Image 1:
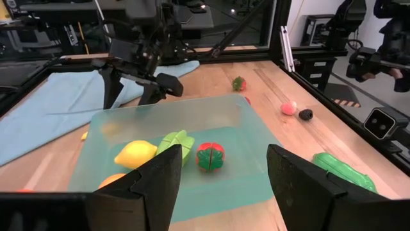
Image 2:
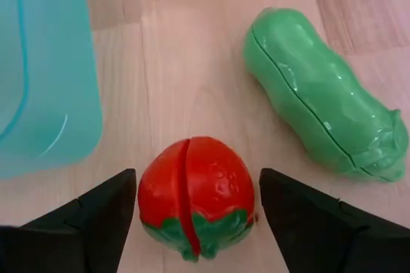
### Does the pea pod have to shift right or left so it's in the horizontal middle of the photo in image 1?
left

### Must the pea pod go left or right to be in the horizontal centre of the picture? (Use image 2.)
left

